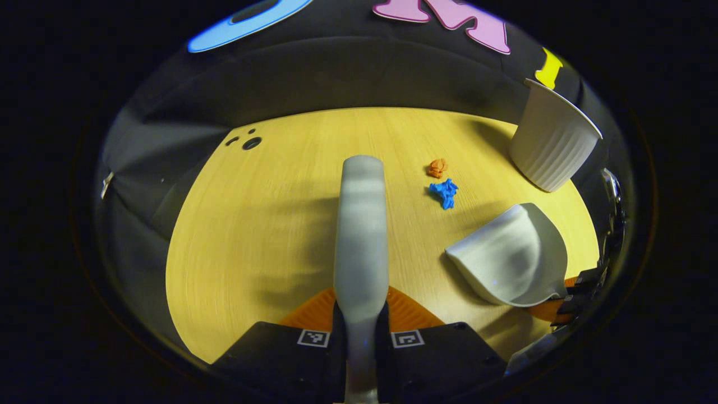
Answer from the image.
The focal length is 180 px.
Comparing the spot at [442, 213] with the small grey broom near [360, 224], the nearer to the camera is the small grey broom near [360, 224].
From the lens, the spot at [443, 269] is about 195mm away.
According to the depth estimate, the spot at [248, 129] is 411mm from the camera.
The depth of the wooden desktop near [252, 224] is 237mm.
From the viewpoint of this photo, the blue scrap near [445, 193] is 244mm away.
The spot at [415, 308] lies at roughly 96mm from the camera.
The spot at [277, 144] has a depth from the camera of 348mm.
